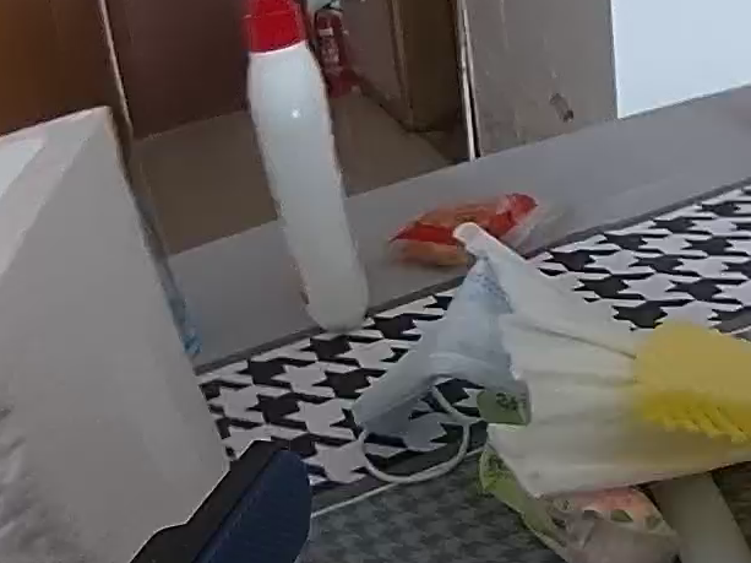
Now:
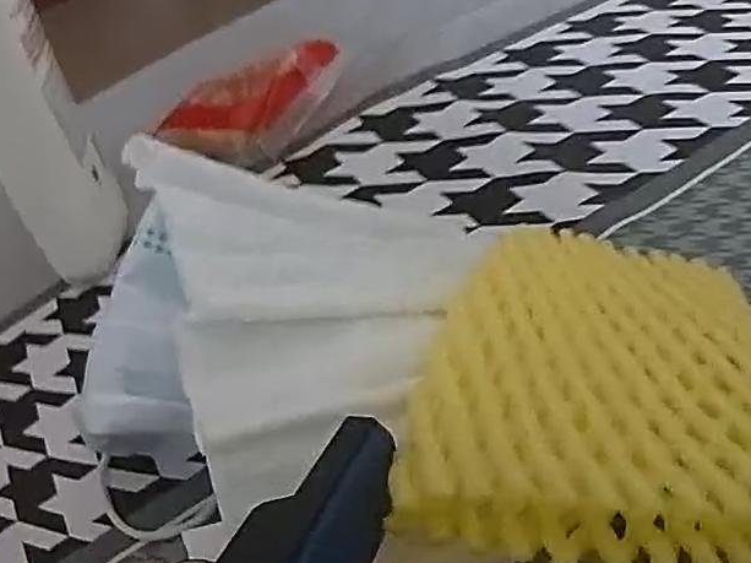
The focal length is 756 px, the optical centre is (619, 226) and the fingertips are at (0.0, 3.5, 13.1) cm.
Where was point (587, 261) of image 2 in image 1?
[715, 336]
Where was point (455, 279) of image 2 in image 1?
[639, 335]
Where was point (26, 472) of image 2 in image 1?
[288, 441]
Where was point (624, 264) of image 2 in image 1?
[739, 344]
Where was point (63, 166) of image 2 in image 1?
[342, 245]
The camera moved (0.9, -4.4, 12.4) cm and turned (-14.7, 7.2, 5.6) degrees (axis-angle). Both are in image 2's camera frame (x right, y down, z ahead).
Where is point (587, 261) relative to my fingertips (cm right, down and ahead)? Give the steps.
Match in image 1: (715, 336)
Lens distortion: small
With the camera's turn undone = (715, 336) rotated by (14.7, -7.2, -5.6) degrees = (620, 136)
Shift in y = 136 - 261 = -125 px
Pixels from centre = 136 - 226 = -90 px
Depth = (focal length * move down - pixels from centre * move ahead) / shift = (756 * (-4.4) - (-90) * 12.4) / (-125) = (-3326.4 - (-1116)) / (-125) = -2210.4 / (-125) = 17.7 cm
Right of the camera = (x - centre x) * depth / focal length = (587 - 619) * 17.7 / 756 = -0.7 cm
Down from the camera = (y - centre y) * depth / focal length = (261 - 226) * 17.7 / 756 = 0.8 cm
Offset = (right, down, depth) - fingertips = (-0.7, 0.8, 17.7) - (0.0, 3.5, 13.1) = (-0.7, -2.7, 4.6) cm
Between the fingers? no
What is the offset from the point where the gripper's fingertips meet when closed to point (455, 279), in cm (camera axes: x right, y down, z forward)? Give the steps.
Match in image 1: (639, 335)
Lens distortion: small
With the camera's turn undone = (639, 335) rotated by (14.7, -7.2, -5.6) degrees = (545, 142)
Shift in y = 142 - 279 = -137 px
Pixels from centre = 142 - 226 = -84 px
Depth = (focal length * move down - pixels from centre * move ahead) / shift = (756 * (-4.4) - (-84) * 12.4) / (-137) = (-3326.4 - (-1041.6)) / (-137) = -2284.8 / (-137) = 16.7 cm
Right of the camera = (x - centre x) * depth / focal length = (455 - 619) * 16.7 / 756 = -3.6 cm
Down from the camera = (y - centre y) * depth / focal length = (279 - 226) * 16.7 / 756 = 1.2 cm
Offset = (right, down, depth) - fingertips = (-3.6, 1.2, 16.7) - (0.0, 3.5, 13.1) = (-3.6, -2.3, 3.6) cm
Between the fingers? no
